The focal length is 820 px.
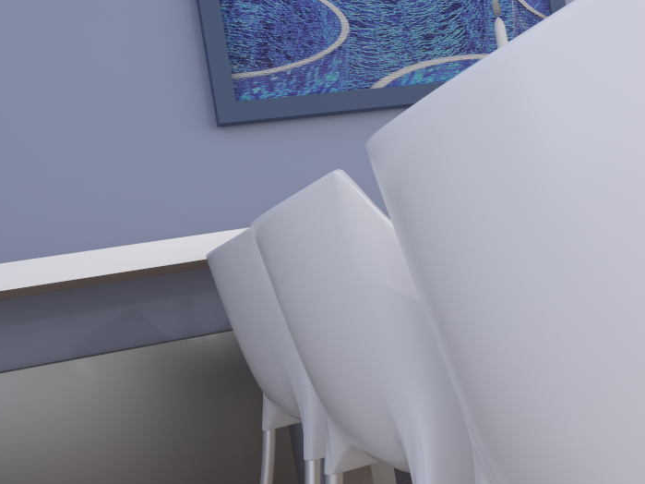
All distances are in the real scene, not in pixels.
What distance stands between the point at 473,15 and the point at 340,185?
1.96 meters

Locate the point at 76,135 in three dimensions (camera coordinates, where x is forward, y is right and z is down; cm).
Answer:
(242, -71, -31)

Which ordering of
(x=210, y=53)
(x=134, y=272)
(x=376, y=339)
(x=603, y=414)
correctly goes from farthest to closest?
1. (x=210, y=53)
2. (x=134, y=272)
3. (x=376, y=339)
4. (x=603, y=414)

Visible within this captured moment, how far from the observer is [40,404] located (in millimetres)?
2252

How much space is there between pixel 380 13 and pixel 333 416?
179 cm

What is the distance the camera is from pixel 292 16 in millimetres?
2543

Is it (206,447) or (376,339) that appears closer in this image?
(376,339)

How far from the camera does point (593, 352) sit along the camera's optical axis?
0.45m

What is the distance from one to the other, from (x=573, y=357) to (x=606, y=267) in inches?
2.6

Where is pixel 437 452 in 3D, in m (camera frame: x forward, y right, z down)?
(0.92, 0.13, 0.24)

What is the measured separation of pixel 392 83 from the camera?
2604 millimetres

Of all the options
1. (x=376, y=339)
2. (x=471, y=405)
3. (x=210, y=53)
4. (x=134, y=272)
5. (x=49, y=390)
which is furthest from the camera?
(x=210, y=53)

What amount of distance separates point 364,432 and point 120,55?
177 cm

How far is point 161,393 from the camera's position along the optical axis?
7.65ft

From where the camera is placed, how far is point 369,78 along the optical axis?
259cm

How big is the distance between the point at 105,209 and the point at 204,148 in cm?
34

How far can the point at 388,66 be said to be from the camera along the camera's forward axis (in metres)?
2.61

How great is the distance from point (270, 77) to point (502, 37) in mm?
1345

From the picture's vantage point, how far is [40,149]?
239cm

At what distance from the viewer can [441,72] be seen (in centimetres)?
265

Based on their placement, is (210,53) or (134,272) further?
(210,53)

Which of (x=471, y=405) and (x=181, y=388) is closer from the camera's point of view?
(x=471, y=405)

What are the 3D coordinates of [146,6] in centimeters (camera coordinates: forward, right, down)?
(251, -53, -71)
